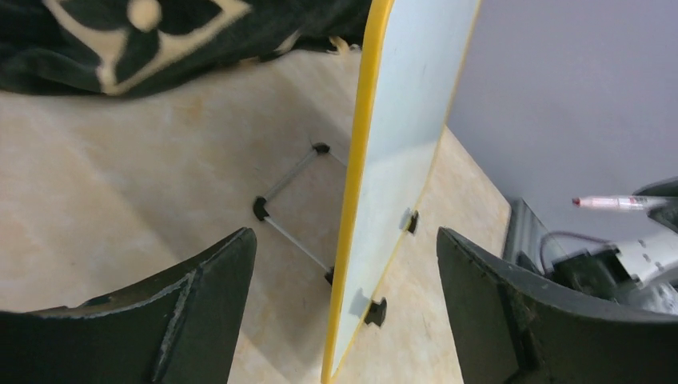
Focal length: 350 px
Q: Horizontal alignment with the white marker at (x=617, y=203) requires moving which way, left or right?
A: With respect to the fingers, the white marker at (x=617, y=203) is located on the right.
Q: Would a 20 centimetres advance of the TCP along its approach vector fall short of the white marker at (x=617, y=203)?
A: No
